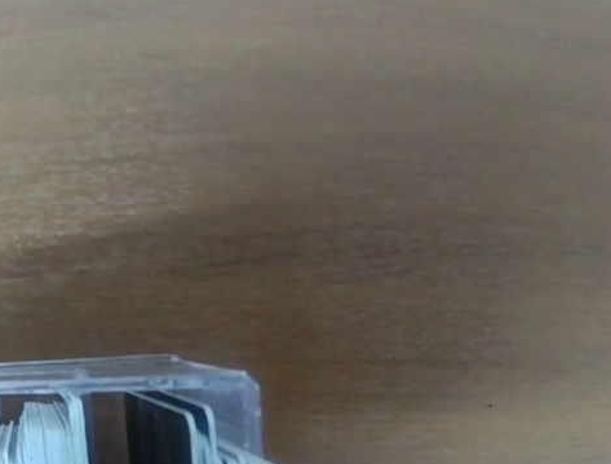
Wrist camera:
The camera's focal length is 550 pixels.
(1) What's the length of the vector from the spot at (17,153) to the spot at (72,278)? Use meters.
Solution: Looks like 0.048m.
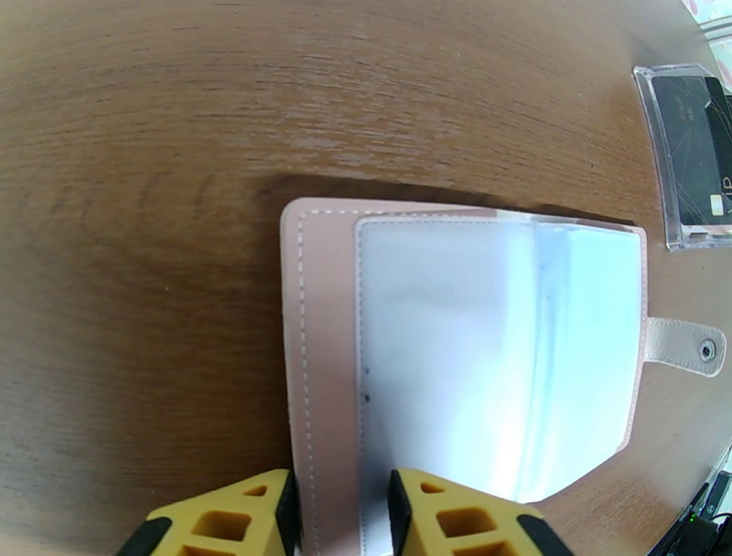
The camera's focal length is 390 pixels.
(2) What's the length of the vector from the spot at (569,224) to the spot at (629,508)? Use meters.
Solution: Looks like 0.196m.
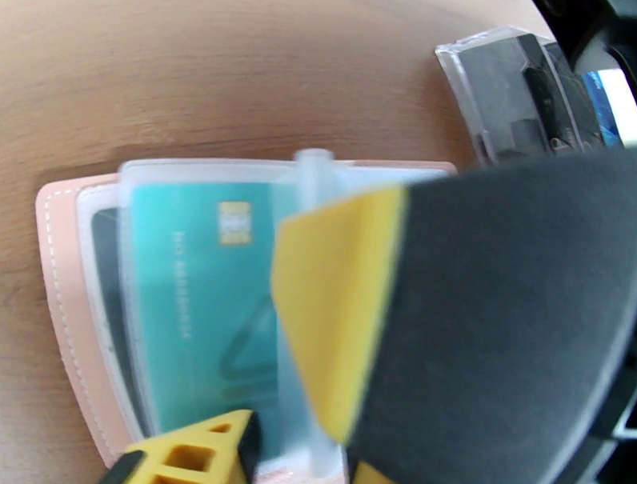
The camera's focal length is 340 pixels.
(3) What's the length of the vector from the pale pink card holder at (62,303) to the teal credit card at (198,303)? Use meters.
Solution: Looks like 0.039m.
